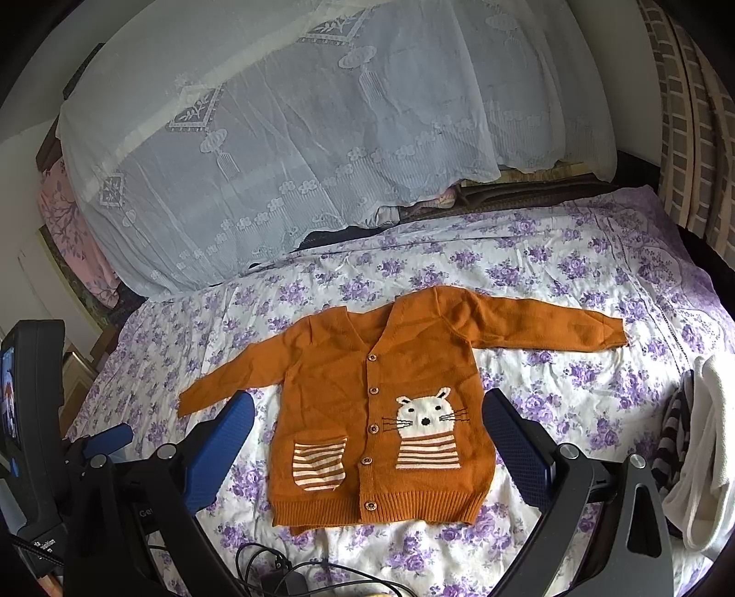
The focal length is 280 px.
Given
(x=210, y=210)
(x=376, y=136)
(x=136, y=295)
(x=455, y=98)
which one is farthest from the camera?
(x=136, y=295)

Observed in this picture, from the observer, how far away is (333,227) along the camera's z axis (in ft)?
2.573

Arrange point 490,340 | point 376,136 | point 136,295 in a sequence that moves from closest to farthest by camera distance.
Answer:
1. point 490,340
2. point 376,136
3. point 136,295

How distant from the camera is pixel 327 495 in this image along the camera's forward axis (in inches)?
11.56

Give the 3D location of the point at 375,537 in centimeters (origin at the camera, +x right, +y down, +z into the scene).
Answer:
(0.7, 24.9, 24.4)

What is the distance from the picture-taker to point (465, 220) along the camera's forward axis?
63.1 centimetres

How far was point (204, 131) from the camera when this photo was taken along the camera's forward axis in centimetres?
57.2

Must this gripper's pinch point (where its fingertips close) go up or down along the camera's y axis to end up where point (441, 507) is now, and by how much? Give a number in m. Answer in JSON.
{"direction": "down", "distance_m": 0.167}

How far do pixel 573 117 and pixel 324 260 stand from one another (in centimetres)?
80.1

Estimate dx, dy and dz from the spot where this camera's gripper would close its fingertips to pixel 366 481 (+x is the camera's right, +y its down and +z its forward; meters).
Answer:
(-0.004, 0.148, 0.144)

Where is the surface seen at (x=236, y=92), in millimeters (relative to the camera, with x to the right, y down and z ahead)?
(-352, -583, 516)

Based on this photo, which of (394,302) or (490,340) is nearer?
(490,340)

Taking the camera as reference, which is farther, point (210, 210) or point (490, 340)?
point (210, 210)

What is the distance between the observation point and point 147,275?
2.834ft

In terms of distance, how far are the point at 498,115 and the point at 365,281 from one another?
52.2cm

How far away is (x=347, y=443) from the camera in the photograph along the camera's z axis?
0.341m

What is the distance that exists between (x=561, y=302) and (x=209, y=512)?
65.4cm

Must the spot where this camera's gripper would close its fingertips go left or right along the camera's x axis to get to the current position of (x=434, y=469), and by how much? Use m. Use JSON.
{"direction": "right", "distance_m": 0.067}

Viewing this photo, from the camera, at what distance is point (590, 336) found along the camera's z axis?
13.23 inches

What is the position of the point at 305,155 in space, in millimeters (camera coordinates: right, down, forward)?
(-168, -416, 651)

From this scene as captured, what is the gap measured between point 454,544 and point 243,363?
468 millimetres

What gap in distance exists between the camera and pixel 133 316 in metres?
0.877

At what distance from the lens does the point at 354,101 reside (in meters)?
0.545

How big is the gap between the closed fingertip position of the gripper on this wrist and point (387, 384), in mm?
279

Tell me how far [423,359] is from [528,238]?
35.5cm

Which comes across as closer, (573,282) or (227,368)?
(573,282)

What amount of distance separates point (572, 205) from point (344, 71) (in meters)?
0.659
